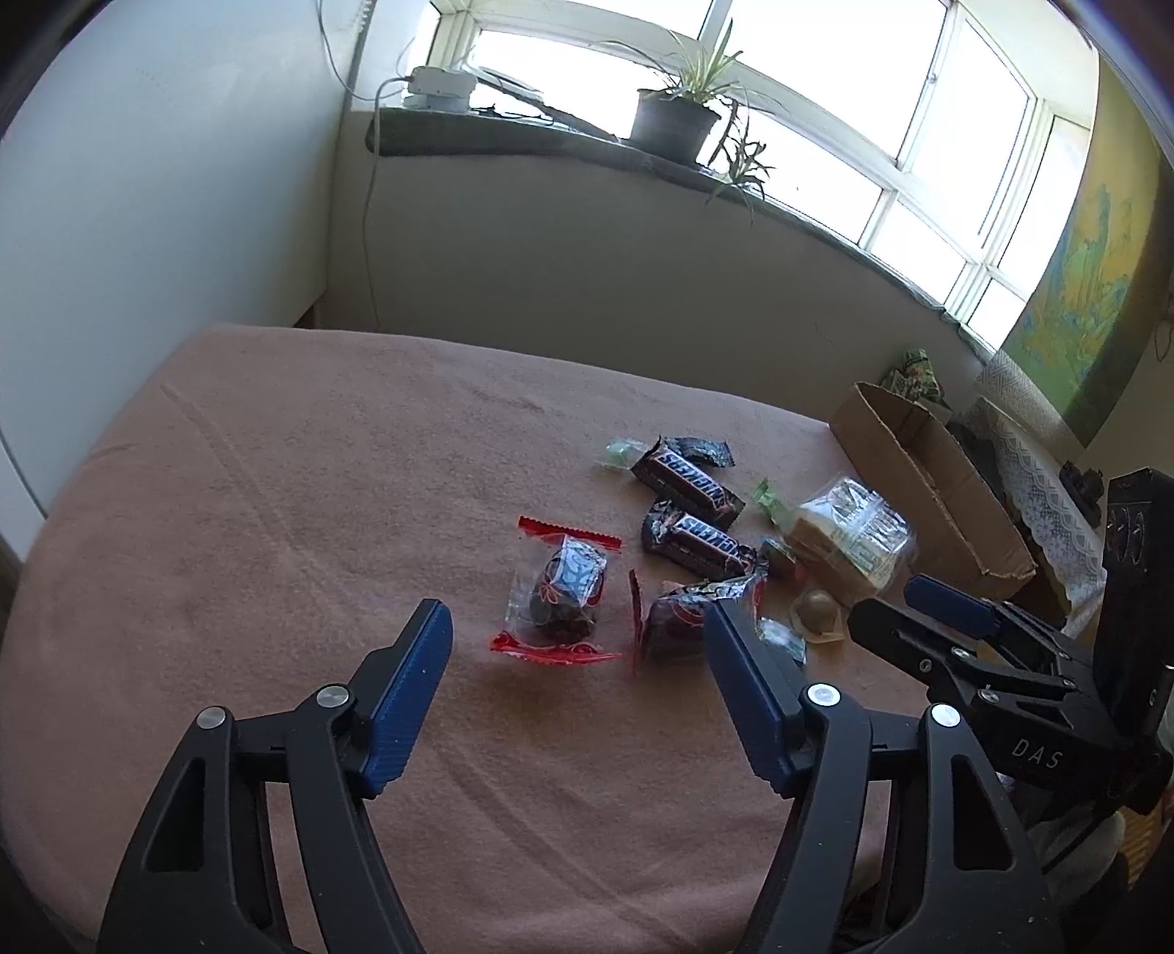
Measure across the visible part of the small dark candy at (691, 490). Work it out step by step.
Physical span ≈ 7.4 cm
Opposite edges: (644, 454), (732, 522)
Span in the image = √((732 - 644)² + (522 - 454)²) = 111 px
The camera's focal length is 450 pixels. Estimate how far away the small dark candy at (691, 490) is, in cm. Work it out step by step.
Distance = focal length · physical span / span in the image = 450 · 7.4 / 111 = 30.0 cm
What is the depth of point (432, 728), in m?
0.156
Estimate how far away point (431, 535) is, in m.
0.226
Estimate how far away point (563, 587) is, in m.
0.189
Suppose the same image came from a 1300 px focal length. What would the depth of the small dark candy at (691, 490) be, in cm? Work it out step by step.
Distance = focal length · physical span / span in the image = 1300 · 7.4 / 111 = 86.7 cm
